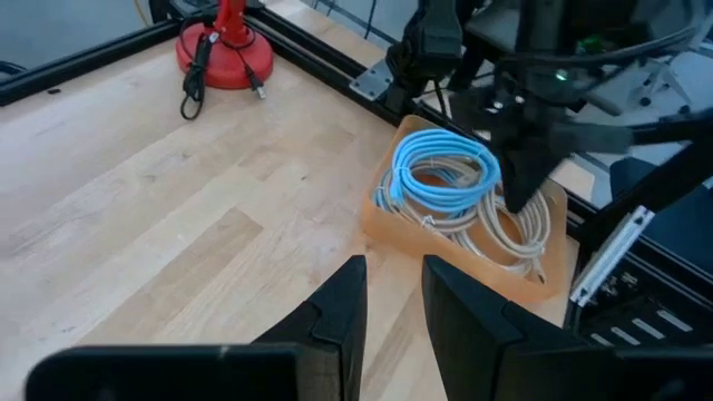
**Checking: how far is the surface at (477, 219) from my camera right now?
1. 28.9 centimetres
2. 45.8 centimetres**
2.

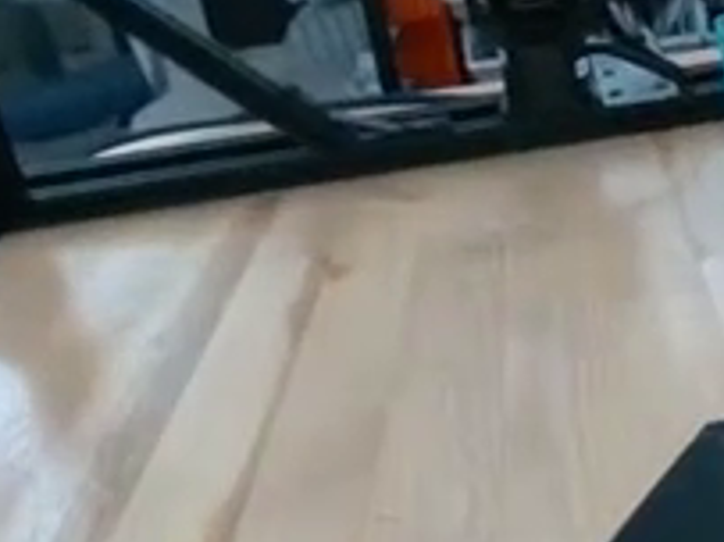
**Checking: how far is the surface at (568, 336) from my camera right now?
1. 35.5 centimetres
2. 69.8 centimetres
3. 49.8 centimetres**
3.

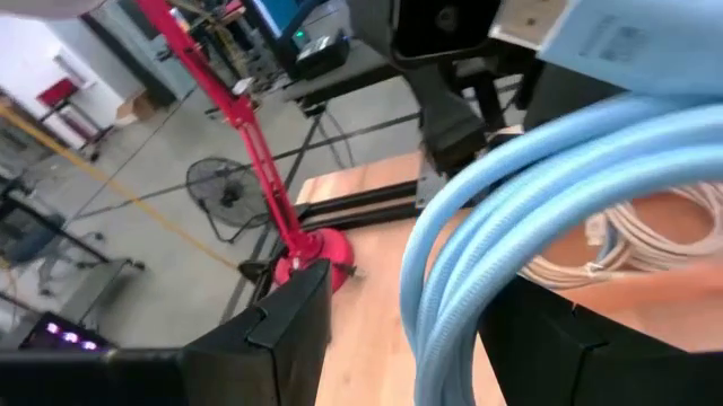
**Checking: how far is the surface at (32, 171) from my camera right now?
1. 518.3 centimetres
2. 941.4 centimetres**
1.

